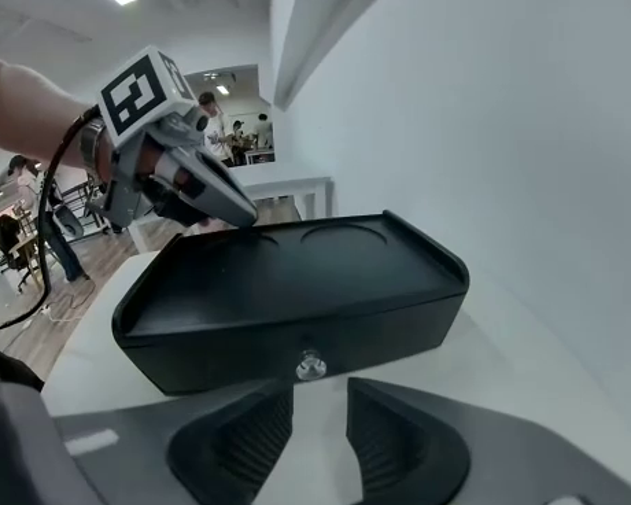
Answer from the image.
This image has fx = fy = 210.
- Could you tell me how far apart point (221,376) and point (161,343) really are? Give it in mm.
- 46 mm
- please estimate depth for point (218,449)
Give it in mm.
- 42 mm
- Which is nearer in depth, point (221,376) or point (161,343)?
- point (161,343)
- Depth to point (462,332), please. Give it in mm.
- 165 mm
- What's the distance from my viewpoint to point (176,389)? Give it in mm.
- 118 mm
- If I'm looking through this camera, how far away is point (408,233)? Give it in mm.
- 191 mm
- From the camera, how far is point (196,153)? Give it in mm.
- 185 mm
